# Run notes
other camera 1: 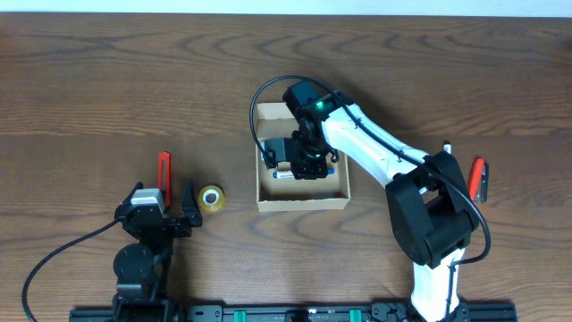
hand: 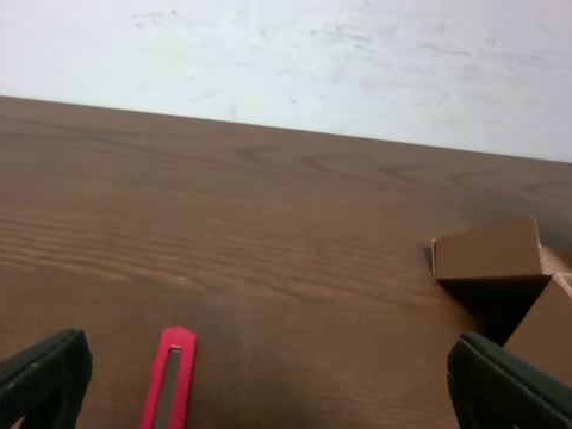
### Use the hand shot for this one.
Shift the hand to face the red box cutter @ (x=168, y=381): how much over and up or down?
6.1cm left, 12.9cm down

